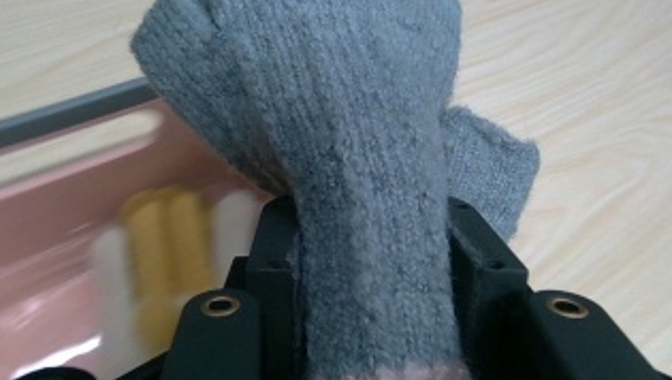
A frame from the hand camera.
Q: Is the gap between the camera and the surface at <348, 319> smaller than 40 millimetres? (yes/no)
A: no
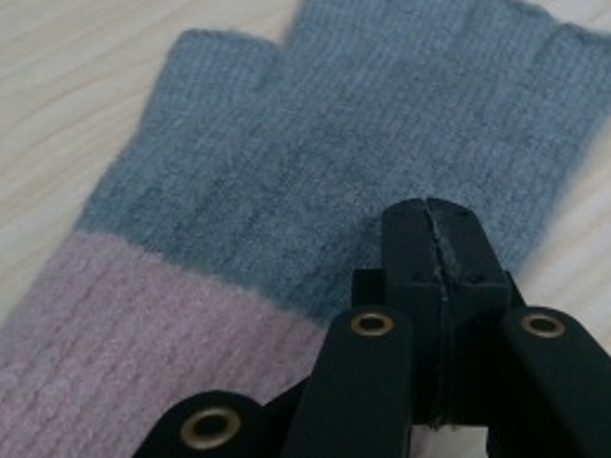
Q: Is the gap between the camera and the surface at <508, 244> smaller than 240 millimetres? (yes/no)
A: yes
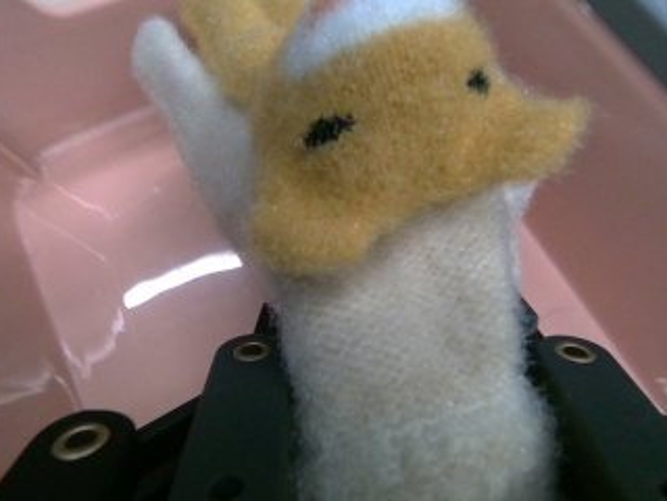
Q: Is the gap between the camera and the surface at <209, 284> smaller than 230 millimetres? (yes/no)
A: yes
